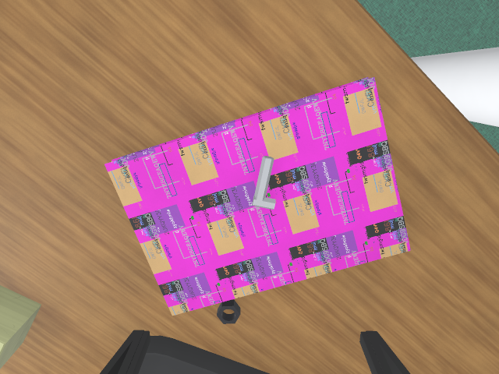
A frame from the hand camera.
Q1. The book — how far ahead of the fingertips along the approach axis?
A1. 6.7 in

Q2. Estimate the distance between the camera and the hex key.
A2. 11.2 in

Q3. how far r the fingers from the nut
A3. 8.8 in

Q4. The spot at pixel [463, 234], relative to the gripper: left side or right side?
A4. right

Q5. Test item: indicate whether the book is located left or right of the gripper.
A5. right

